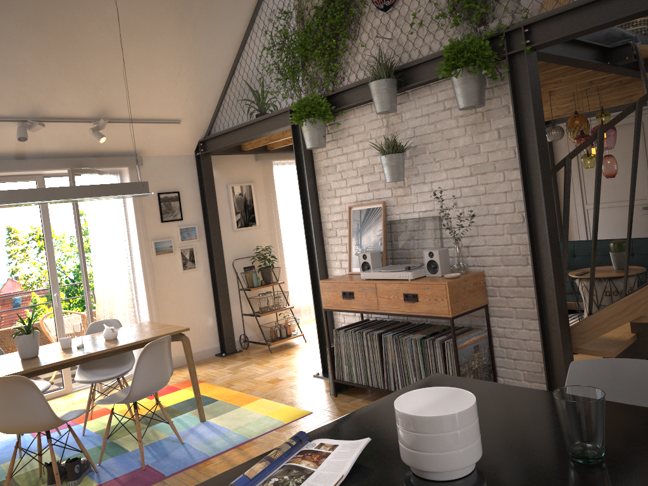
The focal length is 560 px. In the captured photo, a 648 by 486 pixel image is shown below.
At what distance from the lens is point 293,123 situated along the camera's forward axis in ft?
17.0

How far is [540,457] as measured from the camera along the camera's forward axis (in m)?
1.23

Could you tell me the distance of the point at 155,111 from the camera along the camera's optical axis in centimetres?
580

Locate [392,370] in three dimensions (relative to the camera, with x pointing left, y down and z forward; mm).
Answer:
(-500, 1103, 4086)

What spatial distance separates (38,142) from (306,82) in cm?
261

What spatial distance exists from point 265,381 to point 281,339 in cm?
125

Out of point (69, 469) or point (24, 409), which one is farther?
point (69, 469)

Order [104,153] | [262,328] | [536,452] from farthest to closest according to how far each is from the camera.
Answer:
1. [262,328]
2. [104,153]
3. [536,452]

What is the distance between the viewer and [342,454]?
4.34 ft

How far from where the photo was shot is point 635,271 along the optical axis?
518 centimetres

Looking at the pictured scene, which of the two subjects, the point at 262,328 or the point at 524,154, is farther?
the point at 262,328

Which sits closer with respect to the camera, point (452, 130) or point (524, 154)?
point (524, 154)

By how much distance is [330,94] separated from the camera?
4763 millimetres

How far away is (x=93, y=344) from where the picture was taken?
13.6 ft

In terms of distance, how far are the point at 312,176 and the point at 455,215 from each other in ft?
5.13

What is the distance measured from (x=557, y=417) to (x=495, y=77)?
266 centimetres

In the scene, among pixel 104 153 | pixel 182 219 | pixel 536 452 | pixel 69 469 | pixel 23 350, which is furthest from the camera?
pixel 182 219

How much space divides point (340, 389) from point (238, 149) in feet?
11.1

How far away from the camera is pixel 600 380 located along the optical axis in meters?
2.00

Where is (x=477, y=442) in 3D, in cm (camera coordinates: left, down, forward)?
(-33, 48, 120)

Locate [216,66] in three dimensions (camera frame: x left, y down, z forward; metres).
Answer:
(1.11, -1.58, 5.79)

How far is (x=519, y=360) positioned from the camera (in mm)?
3803

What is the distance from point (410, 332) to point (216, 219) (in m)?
3.20
